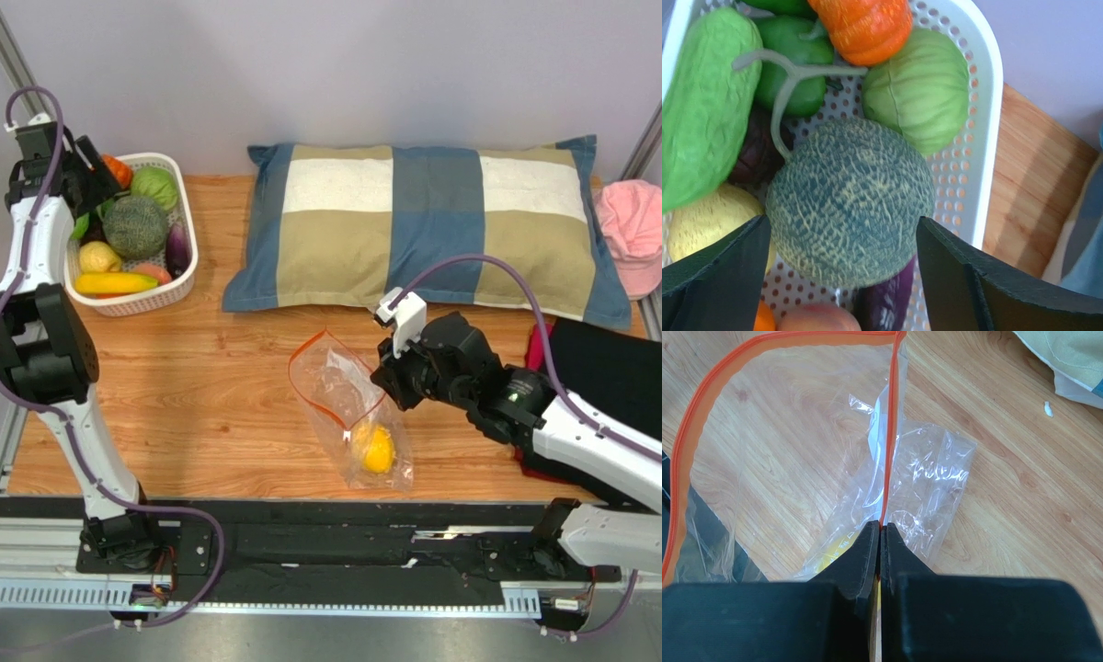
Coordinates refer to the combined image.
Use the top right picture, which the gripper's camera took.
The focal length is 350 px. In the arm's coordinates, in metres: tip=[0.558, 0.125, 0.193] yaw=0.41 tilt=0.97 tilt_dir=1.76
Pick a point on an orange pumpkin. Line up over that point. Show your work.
Orange pumpkin: pixel (859, 16)
Where the gripper would land: (814, 219)
Error right in the picture ≈ 0.021 m
Error up in the picture ≈ 0.118 m
Picture right, in the arm's axes = (cos(yaw), sin(yaw)) = (cos(0.41), sin(0.41)) = (0.917, 0.399)
Picture up, in the arm's axes = (-sin(yaw), cos(yaw)) = (-0.399, 0.917)
Move = error right · picture right + error up · picture up = 0.021 · (0.917, 0.399) + 0.118 · (-0.399, 0.917) = (-0.028, 0.117) m
Target = tip + move = (0.558, 0.125) + (-0.028, 0.117) = (0.530, 0.242) m
Length of the move = √((-0.028)² + 0.117²) = 0.120 m
Lined up already (within 0.02 m)? 0.120 ≥ 0.02, so no
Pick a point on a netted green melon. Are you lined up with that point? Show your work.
Netted green melon: pixel (848, 198)
Where the gripper would land: (814, 219)
Error right in the picture ≈ 0.017 m
Error up in the picture ≈ 0.012 m
Picture right, in the arm's axes = (cos(yaw), sin(yaw)) = (cos(0.41), sin(0.41)) = (0.917, 0.399)
Picture up, in the arm's axes = (-sin(yaw), cos(yaw)) = (-0.399, 0.917)
Move = error right · picture right + error up · picture up = 0.017 · (0.917, 0.399) + 0.012 · (-0.399, 0.917) = (0.011, 0.018) m
Target = tip + move = (0.558, 0.125) + (0.011, 0.018) = (0.569, 0.143) m
Length of the move = √(0.011² + 0.018²) = 0.021 m
Lined up (within 0.02 m)? 0.021 ≥ 0.02, so no
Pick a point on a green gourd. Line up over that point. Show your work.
Green gourd: pixel (702, 105)
Where the gripper would land: (814, 219)
Error right in the picture ≈ -0.063 m
Error up in the picture ≈ 0.062 m
Picture right, in the arm's axes = (cos(yaw), sin(yaw)) = (cos(0.41), sin(0.41)) = (0.917, 0.399)
Picture up, in the arm's axes = (-sin(yaw), cos(yaw)) = (-0.399, 0.917)
Move = error right · picture right + error up · picture up = -0.063 · (0.917, 0.399) + 0.062 · (-0.399, 0.917) = (-0.083, 0.032) m
Target = tip + move = (0.558, 0.125) + (-0.083, 0.032) = (0.475, 0.157) m
Length of the move = √((-0.083)² + 0.032²) = 0.089 m
Lined up already (within 0.02 m)? 0.089 ≥ 0.02, so no
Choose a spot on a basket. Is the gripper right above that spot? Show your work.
Basket: pixel (985, 146)
Where the gripper would land: (814, 219)
Error right in the picture ≈ 0.143 m
Error up in the picture ≈ 0.055 m
Picture right, in the arm's axes = (cos(yaw), sin(yaw)) = (cos(0.41), sin(0.41)) = (0.917, 0.399)
Picture up, in the arm's axes = (-sin(yaw), cos(yaw)) = (-0.399, 0.917)
Move = error right · picture right + error up · picture up = 0.143 · (0.917, 0.399) + 0.055 · (-0.399, 0.917) = (0.109, 0.107) m
Target = tip + move = (0.558, 0.125) + (0.109, 0.107) = (0.667, 0.232) m
Length of the move = √(0.109² + 0.107²) = 0.153 m
Lined up (within 0.02 m)? 0.153 ≥ 0.02, so no
